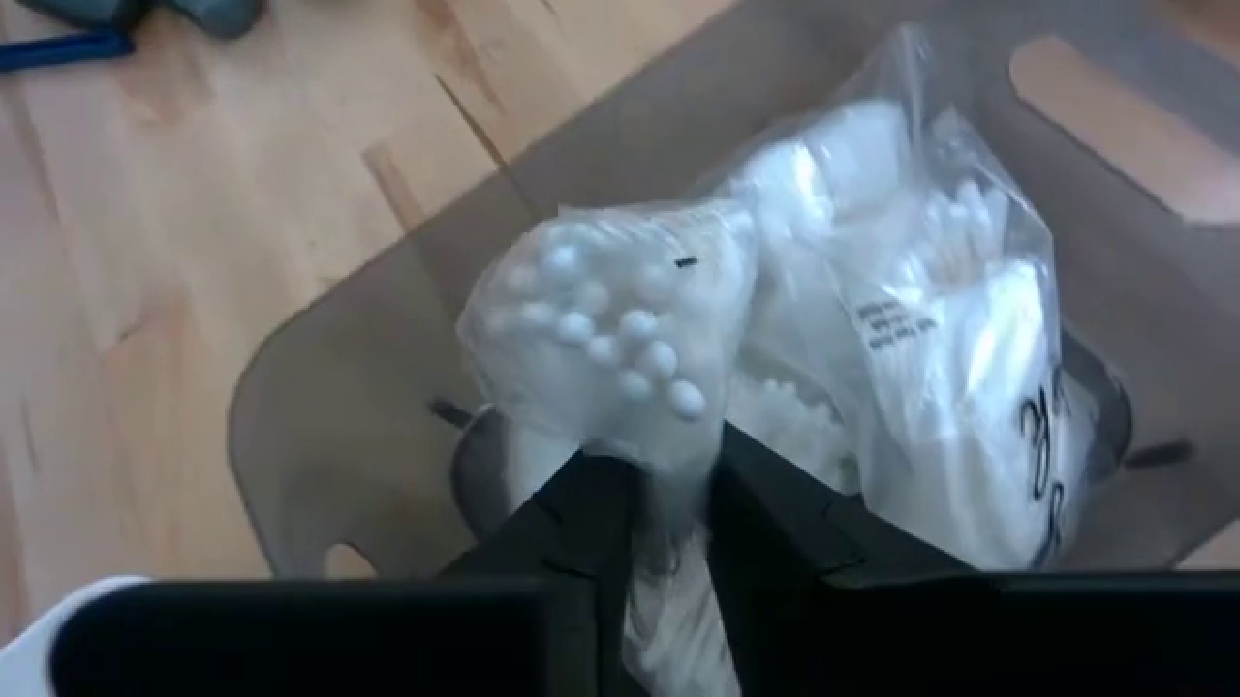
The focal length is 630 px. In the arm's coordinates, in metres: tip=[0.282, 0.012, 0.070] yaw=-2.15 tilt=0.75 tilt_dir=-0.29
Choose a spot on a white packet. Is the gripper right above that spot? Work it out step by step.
White packet: pixel (611, 359)
Spot straight below the gripper: (676, 453)
Offset right in the image ≈ -0.005 m
Offset up in the image ≈ 0.010 m
Image right, in the arm's axes = (cos(yaw), sin(yaw)) = (cos(-2.15), sin(-2.15)) = (-0.547, -0.837)
Image up, in the arm's axes = (-sin(yaw), cos(yaw)) = (0.837, -0.547)
Move = offset right × image right + offset up × image up = -0.005 × (-0.547, -0.837) + 0.010 × (0.837, -0.547) = (0.011, -0.001) m
New position = tip + move = (0.282, 0.012) + (0.011, -0.001) = (0.293, 0.011) m
Distance to move = √(0.011² + (-0.001)²) = 0.011 m
Lined up (within 0.02 m)? 0.011 < 0.02, so yes
